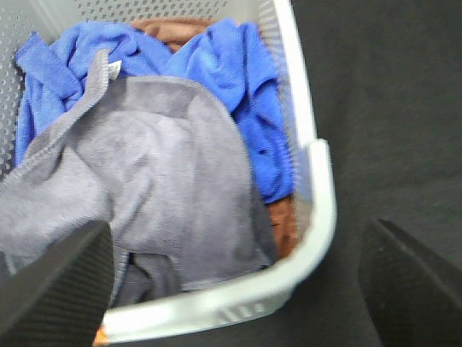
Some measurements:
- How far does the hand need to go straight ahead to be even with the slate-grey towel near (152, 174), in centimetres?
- approx. 20.3 centimetres
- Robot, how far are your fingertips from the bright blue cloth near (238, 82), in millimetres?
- approx. 292 millimetres
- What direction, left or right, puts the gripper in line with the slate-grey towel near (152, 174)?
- left
